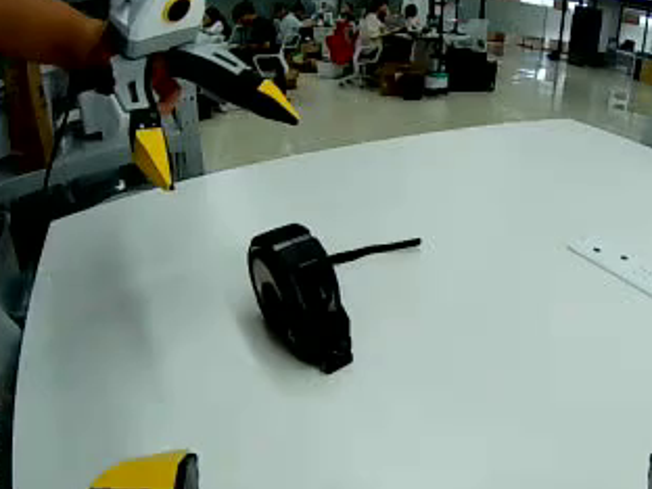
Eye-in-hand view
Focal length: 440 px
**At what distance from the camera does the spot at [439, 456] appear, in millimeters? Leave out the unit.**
243

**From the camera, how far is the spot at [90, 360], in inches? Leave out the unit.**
13

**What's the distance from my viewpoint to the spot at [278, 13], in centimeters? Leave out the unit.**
526

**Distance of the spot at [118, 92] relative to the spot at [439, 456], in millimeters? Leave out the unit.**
350

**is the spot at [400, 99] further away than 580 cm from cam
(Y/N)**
N

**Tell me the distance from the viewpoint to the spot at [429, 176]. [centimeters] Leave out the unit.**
64

